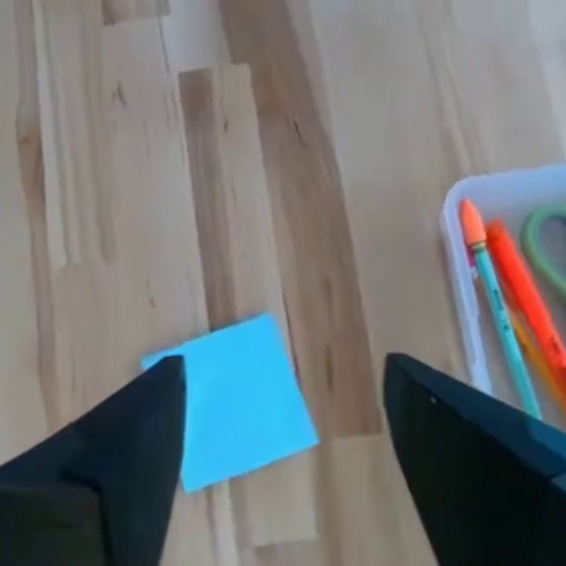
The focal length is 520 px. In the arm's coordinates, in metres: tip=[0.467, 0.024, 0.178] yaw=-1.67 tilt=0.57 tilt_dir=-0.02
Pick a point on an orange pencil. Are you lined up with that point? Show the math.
Orange pencil: pixel (539, 331)
Where the gripper would land: (279, 390)
Offset right in the image ≈ 0.141 m
Offset up in the image ≈ 0.031 m
Image right, in the arm's axes = (cos(yaw), sin(yaw)) = (cos(-1.67), sin(-1.67)) = (-0.099, -0.995)
Image up, in the arm's axes = (-sin(yaw), cos(yaw)) = (0.995, -0.099)
Move = offset right × image right + offset up × image up = 0.141 × (-0.099, -0.995) + 0.031 × (0.995, -0.099) = (0.017, -0.143) m
New position = tip + move = (0.467, 0.024) + (0.017, -0.143) = (0.484, -0.119) m
Distance to move = √(0.017² + (-0.143)²) = 0.144 m
Lined up (within 0.02 m)? 0.144 ≥ 0.02, so no
